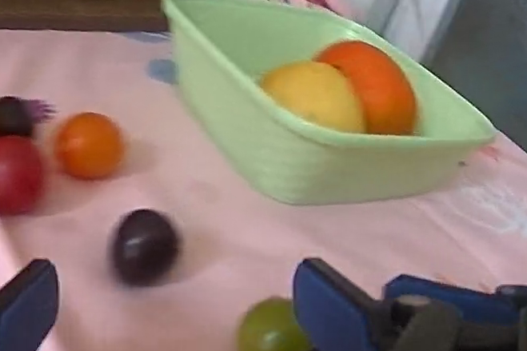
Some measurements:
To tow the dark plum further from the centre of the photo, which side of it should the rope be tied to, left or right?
left
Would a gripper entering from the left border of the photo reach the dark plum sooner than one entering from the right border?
yes
